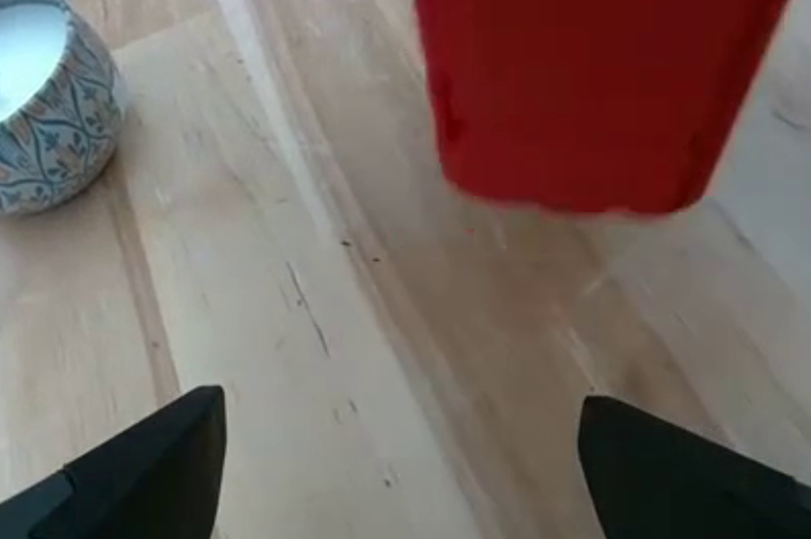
> Say whether the red lid is left of the gripper. Answer yes or no.
No
> What is the vertical displacement of the red lid from the gripper axis in the tool frame?
5.7 centimetres up relative to the gripper axis.
> Compute the distance along the gripper's forward axis from the finger tips to the red lid.
About 1.3 centimetres.
